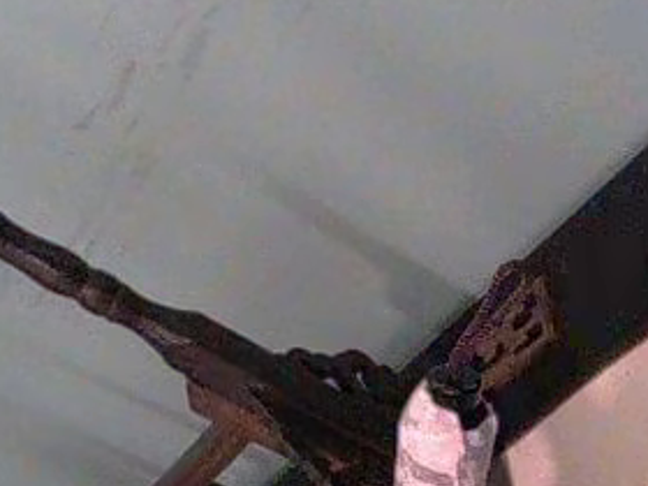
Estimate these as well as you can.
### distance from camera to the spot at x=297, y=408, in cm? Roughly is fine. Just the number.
28

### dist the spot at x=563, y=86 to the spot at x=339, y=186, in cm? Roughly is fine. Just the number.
10

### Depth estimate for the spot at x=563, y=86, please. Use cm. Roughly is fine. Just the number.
36

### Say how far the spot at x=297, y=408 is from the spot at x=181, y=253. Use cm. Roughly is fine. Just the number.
15

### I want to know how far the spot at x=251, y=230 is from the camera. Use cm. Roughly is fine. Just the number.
40

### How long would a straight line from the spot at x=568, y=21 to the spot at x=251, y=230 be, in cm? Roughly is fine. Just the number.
16

